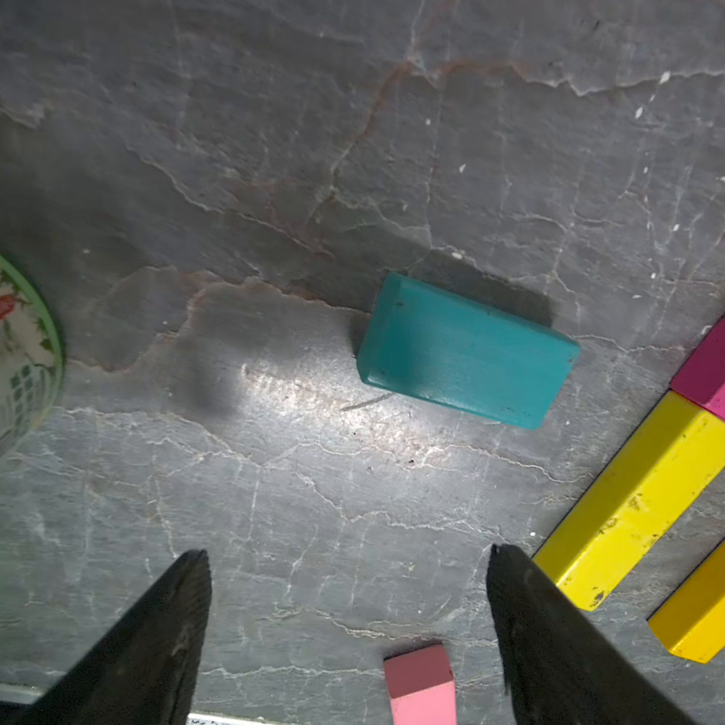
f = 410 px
### Give the horizontal offset in the image from the fingertips to the short teal block at pixel <466, 351>.
Right by 3.3 centimetres

### How far does the hand need to go straight ahead to be even with the short teal block at pixel <466, 351>?
4.1 centimetres

### Is it an upward or downward move in the gripper's image to point at the short teal block at pixel <466, 351>?
Up

